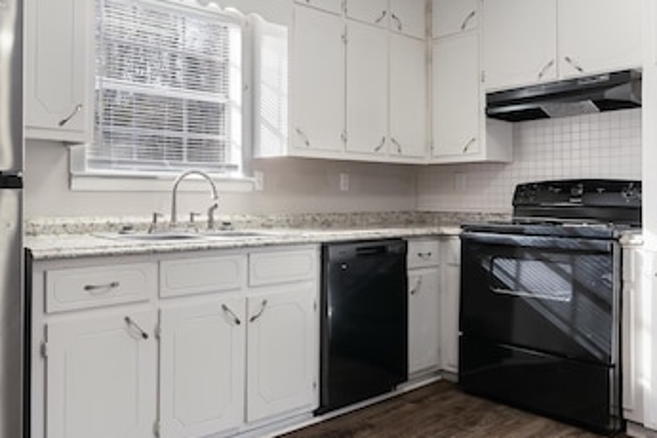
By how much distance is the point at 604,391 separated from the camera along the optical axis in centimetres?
295

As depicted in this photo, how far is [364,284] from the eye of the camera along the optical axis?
3.11 metres

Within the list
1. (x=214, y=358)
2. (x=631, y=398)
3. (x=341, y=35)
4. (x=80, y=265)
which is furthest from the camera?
(x=341, y=35)

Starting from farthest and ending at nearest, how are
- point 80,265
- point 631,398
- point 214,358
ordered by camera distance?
1. point 631,398
2. point 214,358
3. point 80,265

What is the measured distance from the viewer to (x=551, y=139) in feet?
12.5

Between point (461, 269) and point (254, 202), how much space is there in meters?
1.20

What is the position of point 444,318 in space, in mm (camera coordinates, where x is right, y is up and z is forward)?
(657, -575, 3685)

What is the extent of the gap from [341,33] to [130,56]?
48.5 inches

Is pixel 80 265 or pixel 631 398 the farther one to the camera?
pixel 631 398

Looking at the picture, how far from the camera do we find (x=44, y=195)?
8.34ft

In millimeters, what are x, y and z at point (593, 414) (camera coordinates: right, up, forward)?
(1188, -884, 2985)

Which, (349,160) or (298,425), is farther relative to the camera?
(349,160)

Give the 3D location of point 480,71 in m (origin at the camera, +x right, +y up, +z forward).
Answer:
(0.90, 0.90, 3.82)

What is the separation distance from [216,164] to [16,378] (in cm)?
178

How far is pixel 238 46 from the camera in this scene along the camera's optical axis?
334 cm

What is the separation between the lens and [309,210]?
3756 millimetres

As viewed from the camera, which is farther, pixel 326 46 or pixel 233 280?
pixel 326 46

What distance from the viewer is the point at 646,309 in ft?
9.51

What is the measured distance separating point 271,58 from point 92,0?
117cm

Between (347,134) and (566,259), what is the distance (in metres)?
1.32

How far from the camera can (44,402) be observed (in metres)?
1.97

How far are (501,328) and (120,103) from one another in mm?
2232

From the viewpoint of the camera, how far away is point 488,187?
4110 millimetres
